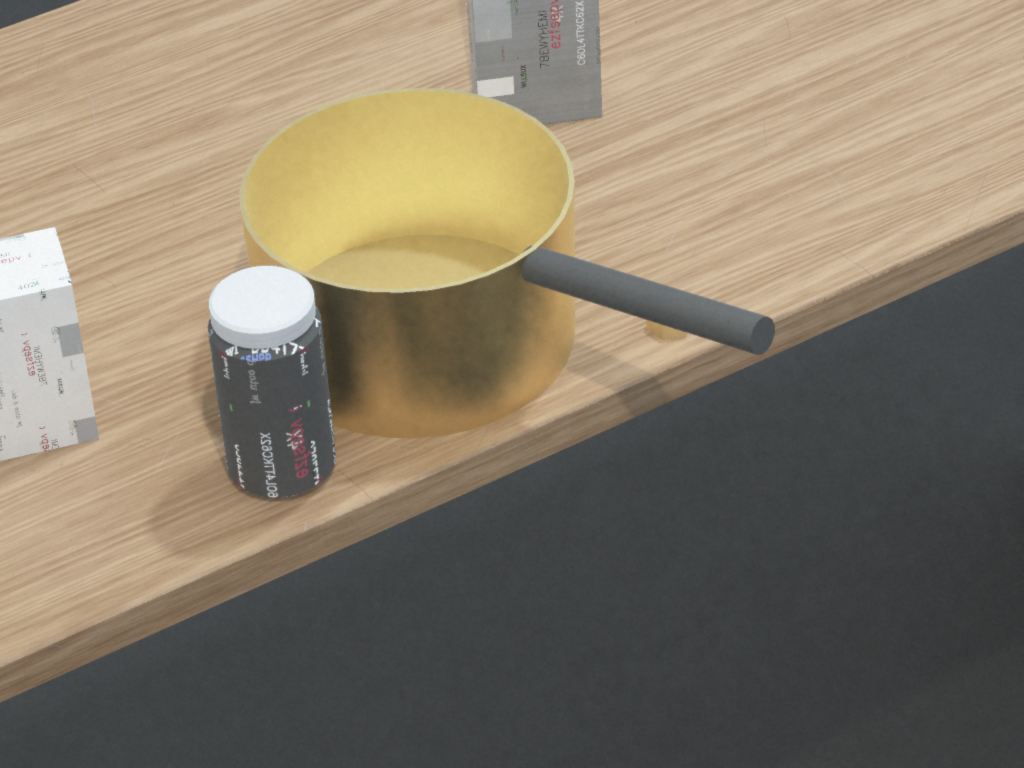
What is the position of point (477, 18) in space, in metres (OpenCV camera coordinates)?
(-0.022, -0.238, 2.015)

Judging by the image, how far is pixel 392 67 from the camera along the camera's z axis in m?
2.138

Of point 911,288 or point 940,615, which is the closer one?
point 911,288

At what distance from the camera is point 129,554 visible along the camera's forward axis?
178.3 centimetres

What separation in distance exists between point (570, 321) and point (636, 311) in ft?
0.477

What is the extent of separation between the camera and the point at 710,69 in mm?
2119

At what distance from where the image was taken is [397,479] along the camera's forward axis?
1.821 meters

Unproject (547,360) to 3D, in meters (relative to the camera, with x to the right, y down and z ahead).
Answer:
(0.021, -0.014, 1.862)

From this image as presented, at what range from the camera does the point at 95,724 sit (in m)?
2.978

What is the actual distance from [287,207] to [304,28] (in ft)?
0.957

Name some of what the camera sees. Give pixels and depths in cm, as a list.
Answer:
- jar (271, 381): 174.7 cm

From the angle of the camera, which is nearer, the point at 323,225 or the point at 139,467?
the point at 139,467

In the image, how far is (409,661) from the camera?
3.023m

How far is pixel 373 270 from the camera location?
1963 mm

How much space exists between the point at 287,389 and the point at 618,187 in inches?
14.14

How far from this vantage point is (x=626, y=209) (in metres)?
2.006

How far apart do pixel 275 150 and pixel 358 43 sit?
11.37 inches

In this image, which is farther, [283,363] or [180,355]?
[180,355]
